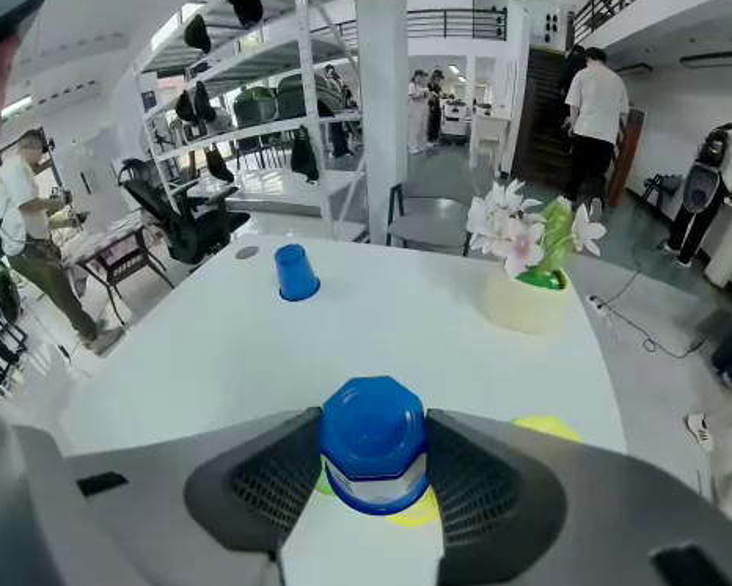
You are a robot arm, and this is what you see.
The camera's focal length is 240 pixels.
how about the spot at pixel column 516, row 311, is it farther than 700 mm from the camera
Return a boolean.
false
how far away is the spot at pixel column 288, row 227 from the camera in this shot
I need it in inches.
83.1 in
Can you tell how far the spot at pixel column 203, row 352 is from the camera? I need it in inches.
12.7 in
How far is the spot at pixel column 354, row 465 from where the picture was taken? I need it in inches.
3.3 in
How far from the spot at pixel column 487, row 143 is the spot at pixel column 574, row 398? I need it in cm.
378.1 cm
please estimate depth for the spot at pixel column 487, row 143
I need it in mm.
2857 mm
